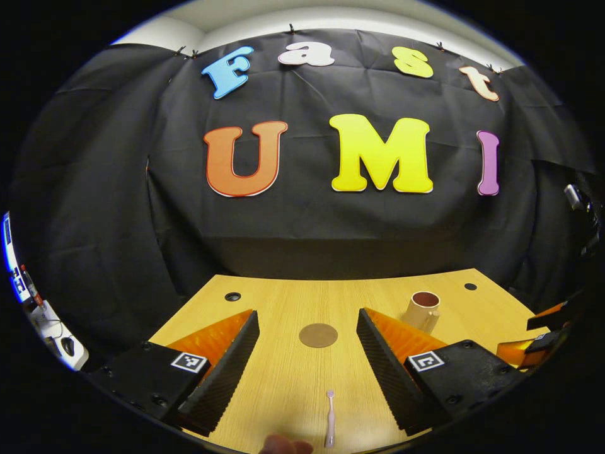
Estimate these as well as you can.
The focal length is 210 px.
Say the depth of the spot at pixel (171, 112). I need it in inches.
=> 20.4 inches
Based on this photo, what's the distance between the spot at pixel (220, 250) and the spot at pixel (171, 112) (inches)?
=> 25.0 inches
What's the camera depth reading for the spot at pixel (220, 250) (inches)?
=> 22.4 inches
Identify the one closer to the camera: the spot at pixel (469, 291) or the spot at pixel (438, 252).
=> the spot at pixel (469, 291)
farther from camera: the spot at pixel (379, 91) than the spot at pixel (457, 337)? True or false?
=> true
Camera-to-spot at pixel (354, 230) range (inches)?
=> 20.8 inches
